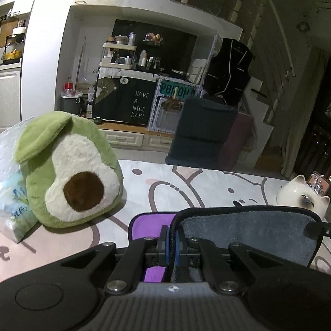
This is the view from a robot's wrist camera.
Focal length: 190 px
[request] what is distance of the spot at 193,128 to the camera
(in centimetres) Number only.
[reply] 115.1
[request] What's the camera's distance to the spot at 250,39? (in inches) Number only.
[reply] 61.9
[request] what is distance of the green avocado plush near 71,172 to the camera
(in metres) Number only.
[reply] 0.264
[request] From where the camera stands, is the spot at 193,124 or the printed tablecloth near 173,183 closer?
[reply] printed tablecloth near 173,183
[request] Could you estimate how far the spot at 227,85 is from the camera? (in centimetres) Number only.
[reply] 179.2
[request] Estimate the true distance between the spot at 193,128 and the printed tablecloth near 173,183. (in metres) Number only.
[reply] 0.747
